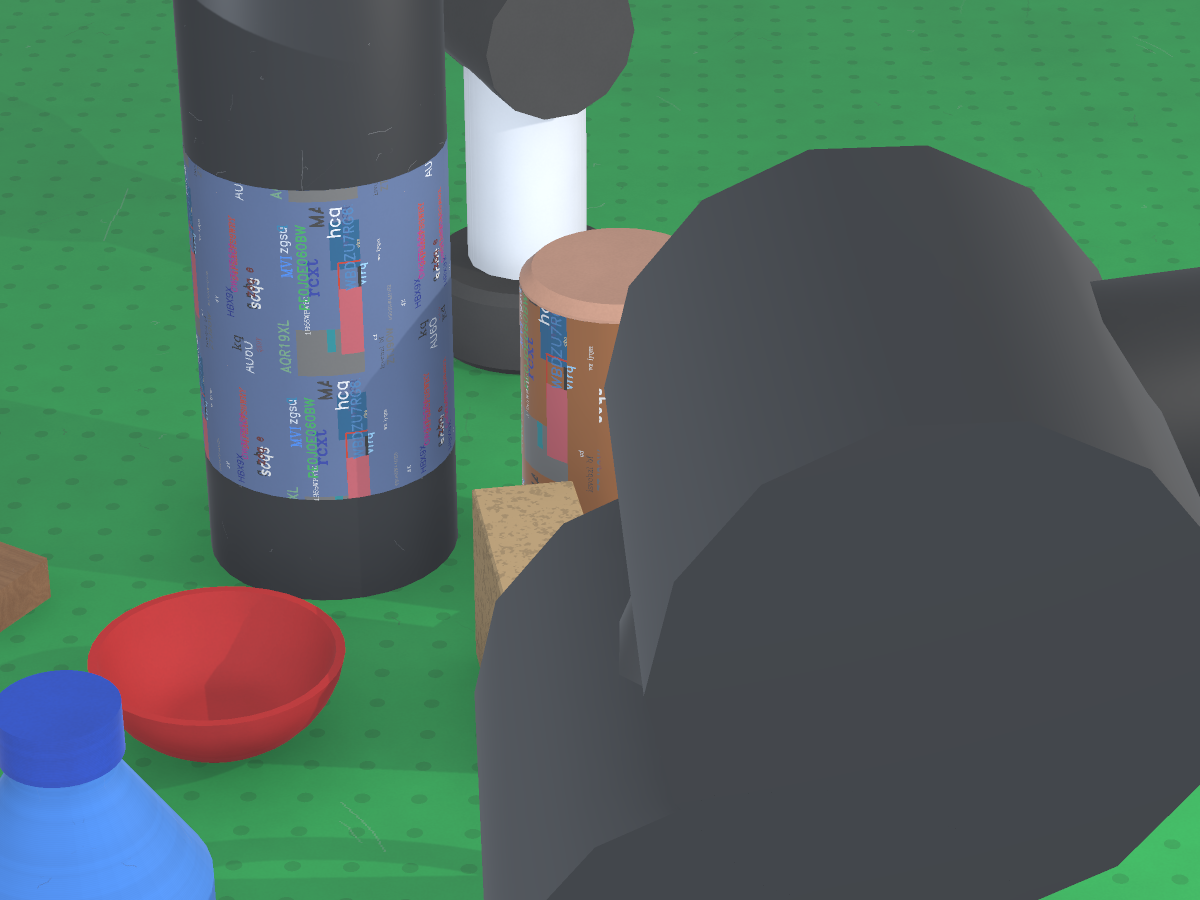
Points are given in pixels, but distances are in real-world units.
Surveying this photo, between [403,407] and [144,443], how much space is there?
162 millimetres

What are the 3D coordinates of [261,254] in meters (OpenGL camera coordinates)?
(-0.110, 0.064, -1.038)

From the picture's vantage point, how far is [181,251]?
134.2 cm

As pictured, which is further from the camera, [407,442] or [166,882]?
[407,442]

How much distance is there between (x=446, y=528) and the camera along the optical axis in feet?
3.67

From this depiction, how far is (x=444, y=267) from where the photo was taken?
1.07m

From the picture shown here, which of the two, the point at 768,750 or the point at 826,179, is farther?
the point at 826,179

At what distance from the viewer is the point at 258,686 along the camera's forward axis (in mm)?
1045

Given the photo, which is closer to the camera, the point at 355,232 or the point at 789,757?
the point at 789,757

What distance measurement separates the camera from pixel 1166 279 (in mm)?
646

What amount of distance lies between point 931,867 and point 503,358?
0.67 m

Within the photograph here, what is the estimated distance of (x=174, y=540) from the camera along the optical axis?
113.5 centimetres

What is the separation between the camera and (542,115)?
119.4cm

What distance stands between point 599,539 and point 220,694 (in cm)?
39.4

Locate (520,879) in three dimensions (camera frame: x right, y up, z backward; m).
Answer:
(-0.015, -0.081, -0.602)

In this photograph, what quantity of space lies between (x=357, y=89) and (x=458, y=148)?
42.5 cm

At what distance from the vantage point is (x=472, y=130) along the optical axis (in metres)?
1.22
